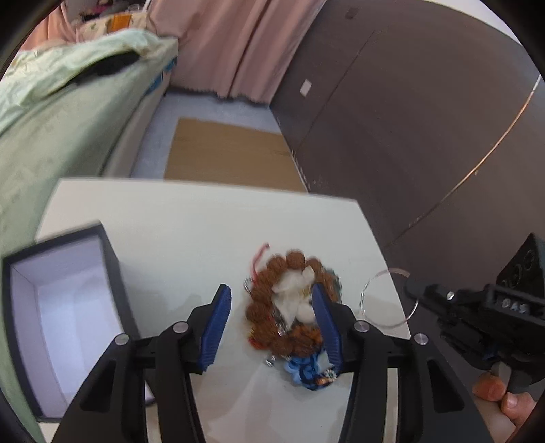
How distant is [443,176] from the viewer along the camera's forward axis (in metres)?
0.440

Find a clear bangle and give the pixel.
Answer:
(371,283)

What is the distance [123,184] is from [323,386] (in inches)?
11.23

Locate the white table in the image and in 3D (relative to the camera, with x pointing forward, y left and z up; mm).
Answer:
(170, 222), at (192, 102, 11)

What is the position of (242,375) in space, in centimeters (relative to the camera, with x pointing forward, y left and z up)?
(14.1, 2.5, -11.6)

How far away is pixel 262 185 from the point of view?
3.147ft

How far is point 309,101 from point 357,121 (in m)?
0.448

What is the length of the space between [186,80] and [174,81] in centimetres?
8.6

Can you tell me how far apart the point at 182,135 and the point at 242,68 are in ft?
2.268

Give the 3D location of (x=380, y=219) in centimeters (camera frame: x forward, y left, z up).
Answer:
(66.6, -38.0, 4.8)

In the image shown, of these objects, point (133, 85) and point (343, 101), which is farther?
point (343, 101)

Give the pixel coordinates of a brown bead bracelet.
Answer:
(269, 300)

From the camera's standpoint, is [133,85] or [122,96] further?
[133,85]

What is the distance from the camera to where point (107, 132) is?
0.298m

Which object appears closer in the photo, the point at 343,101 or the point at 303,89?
the point at 343,101

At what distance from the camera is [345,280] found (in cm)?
23.6

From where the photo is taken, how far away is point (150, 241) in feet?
0.567

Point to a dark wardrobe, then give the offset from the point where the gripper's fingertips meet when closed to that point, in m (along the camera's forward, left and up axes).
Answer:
(409, 119), offset (0.389, -0.463, 0.419)

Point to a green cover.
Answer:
[51, 119]

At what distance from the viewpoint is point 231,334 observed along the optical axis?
0.159 metres

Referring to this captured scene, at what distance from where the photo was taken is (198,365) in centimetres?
5.9

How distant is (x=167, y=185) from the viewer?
0.213 meters
